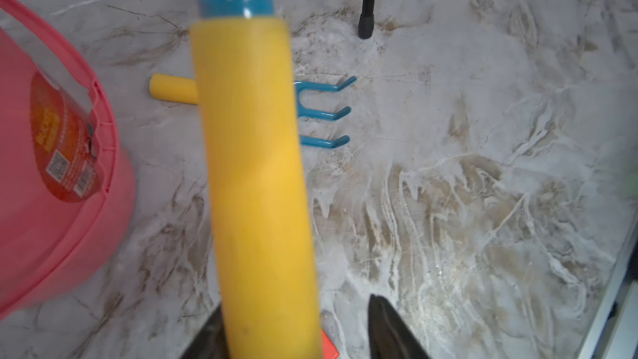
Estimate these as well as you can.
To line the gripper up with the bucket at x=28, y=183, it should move 5 in left and 1 in up.
